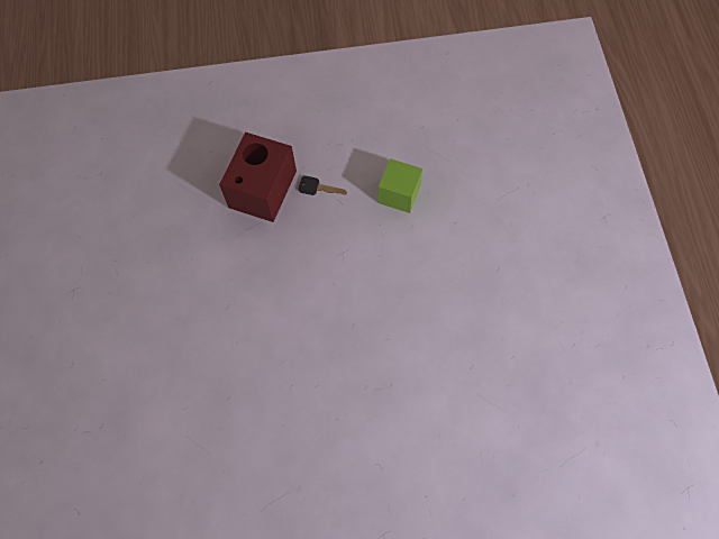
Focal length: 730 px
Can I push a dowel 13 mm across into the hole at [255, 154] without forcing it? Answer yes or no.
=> yes
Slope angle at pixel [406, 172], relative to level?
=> 0°
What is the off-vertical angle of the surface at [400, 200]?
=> 1°
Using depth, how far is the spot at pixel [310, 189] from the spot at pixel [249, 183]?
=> 76 mm
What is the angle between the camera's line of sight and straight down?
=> 23°
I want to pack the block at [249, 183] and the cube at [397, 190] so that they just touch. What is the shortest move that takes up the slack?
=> 96 mm
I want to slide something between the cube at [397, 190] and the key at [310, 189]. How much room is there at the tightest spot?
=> 35 mm
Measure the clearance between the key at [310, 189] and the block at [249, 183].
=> 9 mm
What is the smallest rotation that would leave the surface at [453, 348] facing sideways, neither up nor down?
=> 90°
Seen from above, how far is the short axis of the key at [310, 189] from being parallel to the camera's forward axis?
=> 14°
